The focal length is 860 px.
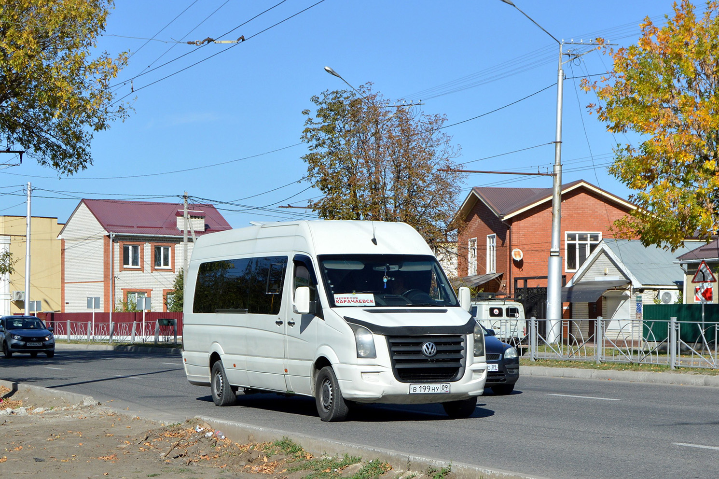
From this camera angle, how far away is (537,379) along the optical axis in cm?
2045

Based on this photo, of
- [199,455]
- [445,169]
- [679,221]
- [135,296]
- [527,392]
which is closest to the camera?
[199,455]

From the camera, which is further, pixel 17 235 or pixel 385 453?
pixel 17 235

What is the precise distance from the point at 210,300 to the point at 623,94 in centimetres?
1454

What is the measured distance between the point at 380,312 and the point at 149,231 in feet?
183

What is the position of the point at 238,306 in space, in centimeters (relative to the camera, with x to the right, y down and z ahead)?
(-185, 102, 1314)

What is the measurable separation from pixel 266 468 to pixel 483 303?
2433 cm

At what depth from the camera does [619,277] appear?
137ft

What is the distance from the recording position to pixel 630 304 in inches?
1609

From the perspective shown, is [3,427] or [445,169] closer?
[3,427]

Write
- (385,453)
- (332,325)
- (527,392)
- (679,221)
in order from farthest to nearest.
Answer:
(679,221), (527,392), (332,325), (385,453)

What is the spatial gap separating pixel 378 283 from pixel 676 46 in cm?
1525

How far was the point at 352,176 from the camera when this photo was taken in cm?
3375

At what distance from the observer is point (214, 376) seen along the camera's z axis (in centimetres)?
1378

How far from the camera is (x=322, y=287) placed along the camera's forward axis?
11125mm

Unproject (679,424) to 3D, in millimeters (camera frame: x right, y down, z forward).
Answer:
(4044, 2341, 10859)

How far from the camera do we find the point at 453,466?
6.86m

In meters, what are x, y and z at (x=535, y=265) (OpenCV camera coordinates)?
(9.65, 1.44, 47.09)

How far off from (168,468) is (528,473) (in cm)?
348

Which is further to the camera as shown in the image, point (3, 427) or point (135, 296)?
point (135, 296)

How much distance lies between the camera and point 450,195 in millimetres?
34500

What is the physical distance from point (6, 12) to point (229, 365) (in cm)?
1178

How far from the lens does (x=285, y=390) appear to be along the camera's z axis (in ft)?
39.0
